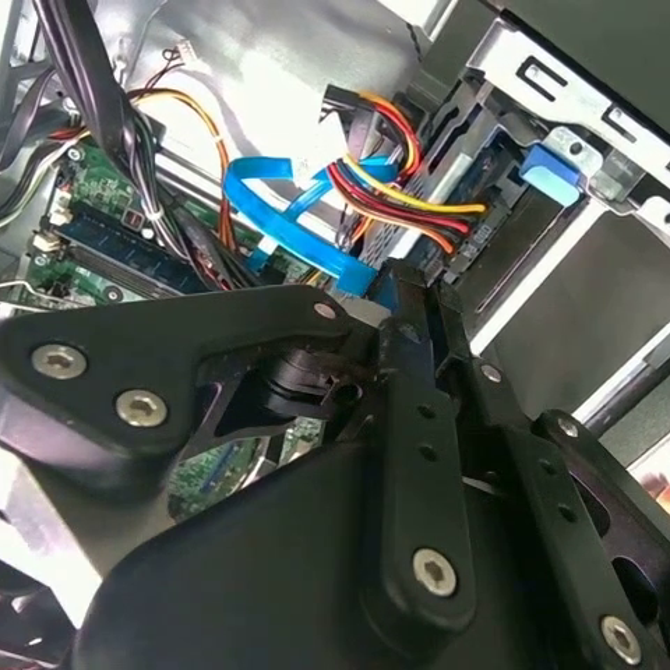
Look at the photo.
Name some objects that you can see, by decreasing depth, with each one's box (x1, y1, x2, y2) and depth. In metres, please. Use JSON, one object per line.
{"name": "black cable bundle", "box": [161, 186, 264, 290], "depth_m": 0.259}
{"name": "blue flat cable", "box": [225, 156, 398, 296], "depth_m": 0.165}
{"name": "black cable bundle", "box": [34, 0, 195, 262], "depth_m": 0.165}

